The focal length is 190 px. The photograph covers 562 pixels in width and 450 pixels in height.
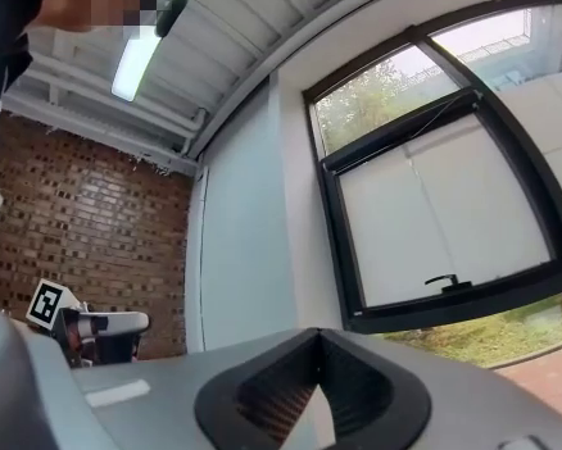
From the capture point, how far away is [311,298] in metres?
0.700

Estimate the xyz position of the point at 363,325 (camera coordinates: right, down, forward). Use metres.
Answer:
(0.333, 0.425, 0.700)

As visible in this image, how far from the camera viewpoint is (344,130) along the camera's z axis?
1.092m

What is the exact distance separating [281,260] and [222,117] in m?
1.621

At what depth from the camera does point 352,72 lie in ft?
3.744

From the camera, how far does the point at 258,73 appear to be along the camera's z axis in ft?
4.456

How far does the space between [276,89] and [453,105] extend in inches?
42.17

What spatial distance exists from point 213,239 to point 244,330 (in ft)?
2.231

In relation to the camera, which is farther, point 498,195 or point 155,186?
point 155,186

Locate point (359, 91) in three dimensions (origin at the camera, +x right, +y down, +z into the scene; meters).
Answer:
(0.489, -0.914, 1.084)

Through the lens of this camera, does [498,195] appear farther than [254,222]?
No

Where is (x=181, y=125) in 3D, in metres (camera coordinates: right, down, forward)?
(-0.959, -0.922, 1.683)

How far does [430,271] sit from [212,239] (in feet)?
4.325

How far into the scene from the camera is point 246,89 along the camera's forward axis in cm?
148.4

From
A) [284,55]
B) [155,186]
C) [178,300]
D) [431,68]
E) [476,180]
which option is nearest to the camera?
[476,180]

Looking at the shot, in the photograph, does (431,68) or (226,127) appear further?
(226,127)

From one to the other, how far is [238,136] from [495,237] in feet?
5.659

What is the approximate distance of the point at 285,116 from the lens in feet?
3.530

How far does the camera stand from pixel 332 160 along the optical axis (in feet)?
3.335

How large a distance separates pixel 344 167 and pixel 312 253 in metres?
0.525

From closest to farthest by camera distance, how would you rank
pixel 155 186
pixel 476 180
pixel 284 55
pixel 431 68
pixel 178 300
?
1. pixel 476 180
2. pixel 431 68
3. pixel 284 55
4. pixel 178 300
5. pixel 155 186

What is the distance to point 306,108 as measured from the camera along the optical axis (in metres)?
1.355

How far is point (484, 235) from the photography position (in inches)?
18.43
